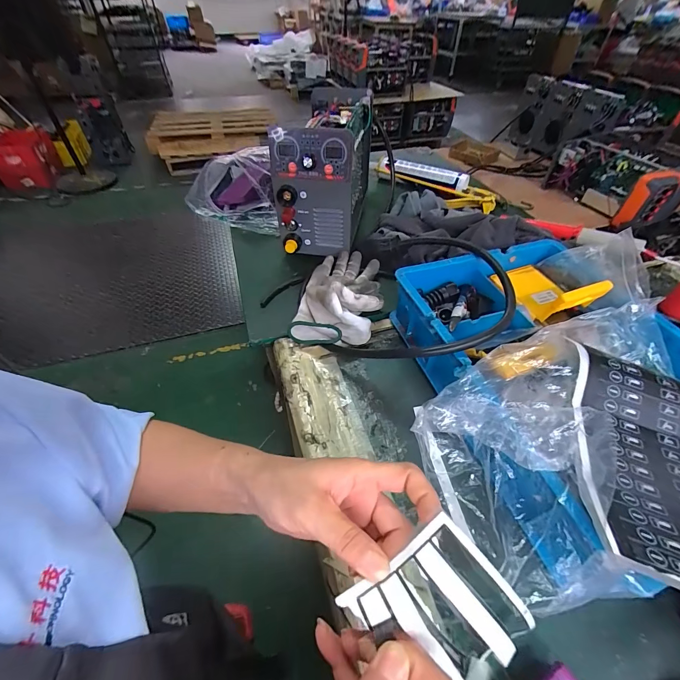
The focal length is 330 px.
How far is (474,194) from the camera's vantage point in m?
0.770

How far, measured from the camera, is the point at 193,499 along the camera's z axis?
285 mm

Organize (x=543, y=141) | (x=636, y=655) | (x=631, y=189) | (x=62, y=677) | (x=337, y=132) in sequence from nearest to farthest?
(x=62, y=677) → (x=636, y=655) → (x=337, y=132) → (x=631, y=189) → (x=543, y=141)

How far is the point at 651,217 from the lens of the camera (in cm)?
128.4

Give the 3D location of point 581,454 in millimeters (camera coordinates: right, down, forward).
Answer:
(189, 90, 256)

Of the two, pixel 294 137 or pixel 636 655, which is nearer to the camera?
pixel 636 655

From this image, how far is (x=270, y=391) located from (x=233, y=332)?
0.379m

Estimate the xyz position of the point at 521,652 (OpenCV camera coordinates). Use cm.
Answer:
(14.4, 24.7, 25.8)

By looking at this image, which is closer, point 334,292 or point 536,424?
point 536,424

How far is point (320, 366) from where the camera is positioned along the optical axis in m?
0.439

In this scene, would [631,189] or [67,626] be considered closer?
[67,626]

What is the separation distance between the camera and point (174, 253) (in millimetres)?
2031

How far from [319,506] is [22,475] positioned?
0.556 ft

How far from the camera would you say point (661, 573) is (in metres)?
0.195

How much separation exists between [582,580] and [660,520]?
6.8cm

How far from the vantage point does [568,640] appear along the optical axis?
26.4cm

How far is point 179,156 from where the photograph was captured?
7.821 feet

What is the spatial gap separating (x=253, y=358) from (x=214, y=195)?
0.783 meters

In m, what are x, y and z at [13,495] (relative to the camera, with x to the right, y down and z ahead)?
(-0.175, 0.083, 0.175)

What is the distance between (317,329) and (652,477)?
0.359m

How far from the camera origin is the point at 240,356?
4.644 feet

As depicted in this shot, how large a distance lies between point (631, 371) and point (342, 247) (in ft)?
1.419

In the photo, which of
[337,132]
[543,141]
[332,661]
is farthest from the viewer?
[543,141]
